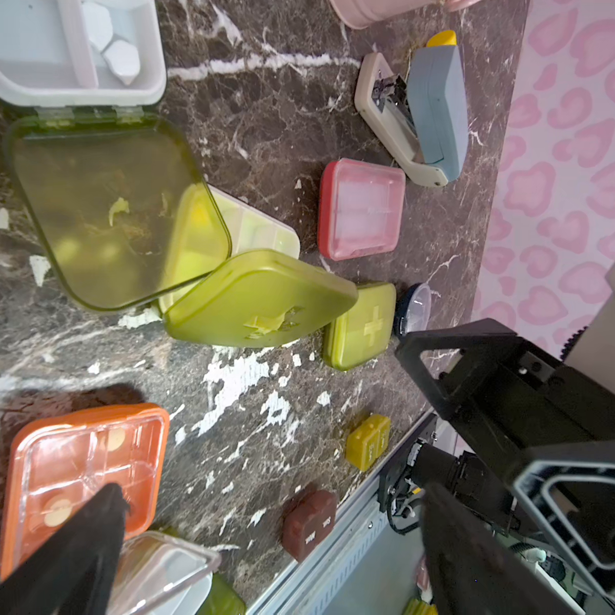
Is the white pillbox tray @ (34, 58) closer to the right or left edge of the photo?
Left.

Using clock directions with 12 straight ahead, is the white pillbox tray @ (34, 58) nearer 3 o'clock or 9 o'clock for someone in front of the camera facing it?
3 o'clock.

